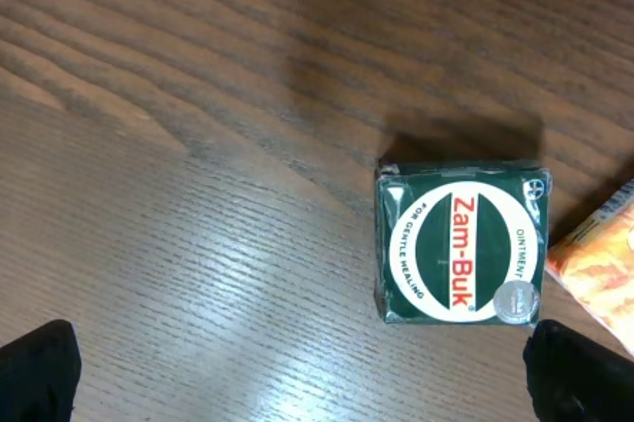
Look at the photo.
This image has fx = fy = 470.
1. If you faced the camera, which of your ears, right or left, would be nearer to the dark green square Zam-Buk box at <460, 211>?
Left.
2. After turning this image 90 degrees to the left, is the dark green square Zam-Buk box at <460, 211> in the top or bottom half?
Top.
